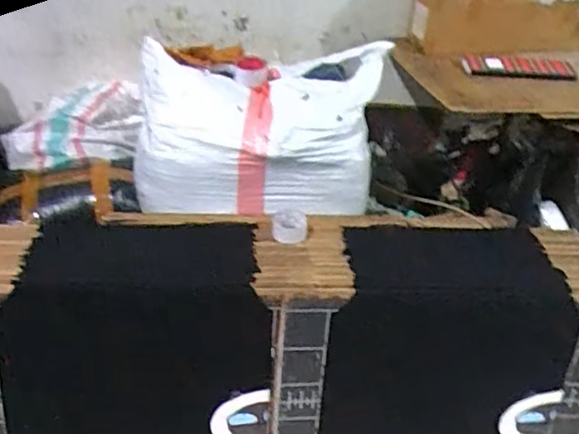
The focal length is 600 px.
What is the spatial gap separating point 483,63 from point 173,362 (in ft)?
4.064

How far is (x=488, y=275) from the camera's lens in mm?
1394

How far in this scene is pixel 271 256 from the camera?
1398 mm

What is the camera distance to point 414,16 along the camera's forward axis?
6.438 feet

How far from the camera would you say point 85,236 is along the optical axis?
5.032 ft

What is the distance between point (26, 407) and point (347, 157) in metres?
0.962

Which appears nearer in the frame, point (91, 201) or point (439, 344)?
point (439, 344)

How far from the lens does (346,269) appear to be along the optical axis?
1394 millimetres

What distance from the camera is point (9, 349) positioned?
1.301 metres

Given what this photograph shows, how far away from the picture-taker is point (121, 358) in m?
1.381

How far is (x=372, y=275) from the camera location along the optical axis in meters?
1.384

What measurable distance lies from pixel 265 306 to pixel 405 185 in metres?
1.119

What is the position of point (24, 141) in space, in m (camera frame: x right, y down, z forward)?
(-0.796, -0.228, 1.796)

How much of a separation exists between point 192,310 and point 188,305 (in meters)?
0.014

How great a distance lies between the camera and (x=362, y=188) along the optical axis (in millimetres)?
1579

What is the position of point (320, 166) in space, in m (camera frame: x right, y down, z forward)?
(0.077, -0.124, 1.471)

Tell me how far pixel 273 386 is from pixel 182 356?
0.224 m

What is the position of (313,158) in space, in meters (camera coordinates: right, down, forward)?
(0.060, -0.143, 1.463)

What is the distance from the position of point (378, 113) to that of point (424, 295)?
103.0cm
